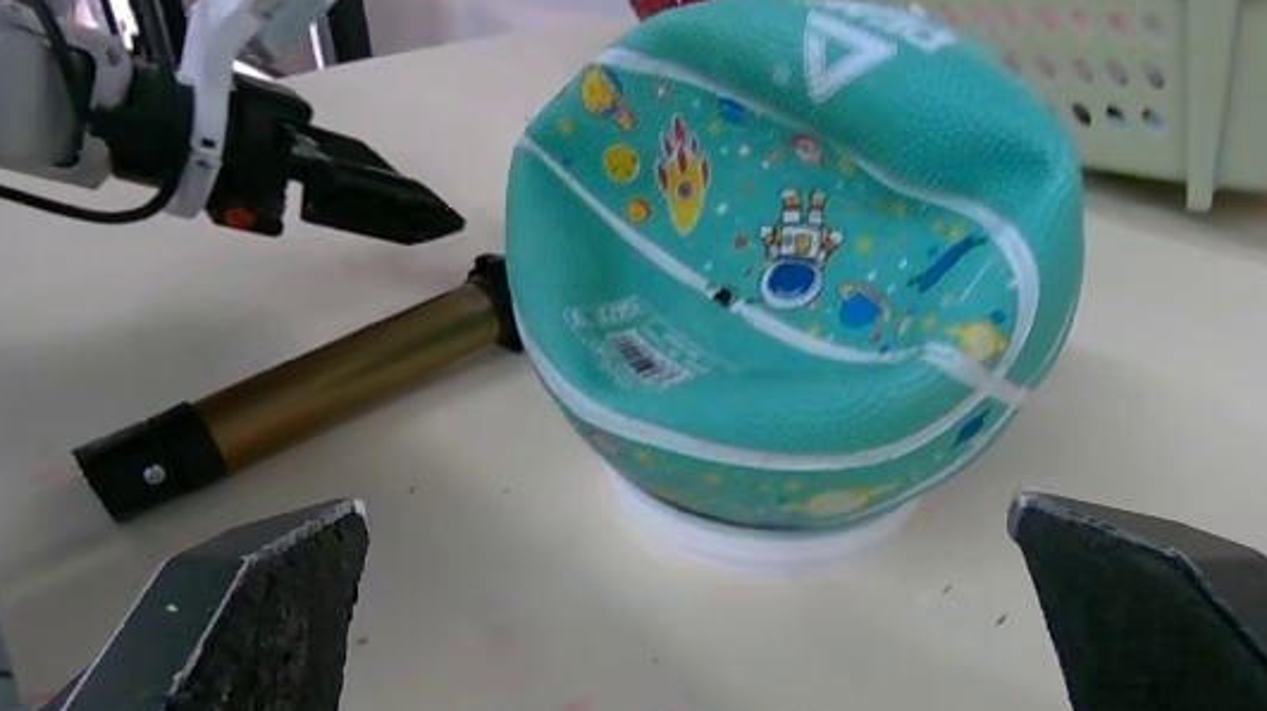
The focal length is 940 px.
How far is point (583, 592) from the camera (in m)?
0.295
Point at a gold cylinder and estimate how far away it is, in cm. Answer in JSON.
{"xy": [285, 404], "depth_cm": 35.5}
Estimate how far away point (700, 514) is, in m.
0.303
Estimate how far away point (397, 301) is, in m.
0.455
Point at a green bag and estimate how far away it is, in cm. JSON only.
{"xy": [795, 218], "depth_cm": 28.9}
